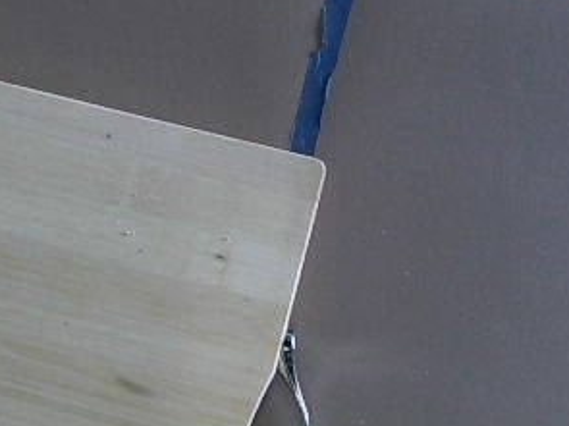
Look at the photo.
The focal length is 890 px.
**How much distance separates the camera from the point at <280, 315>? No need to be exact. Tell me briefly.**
Close to 0.34 m.

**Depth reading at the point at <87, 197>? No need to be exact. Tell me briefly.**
Its depth is about 0.34 m.

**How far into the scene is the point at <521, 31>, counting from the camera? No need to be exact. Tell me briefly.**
The point at <521, 31> sits about 0.35 m away.

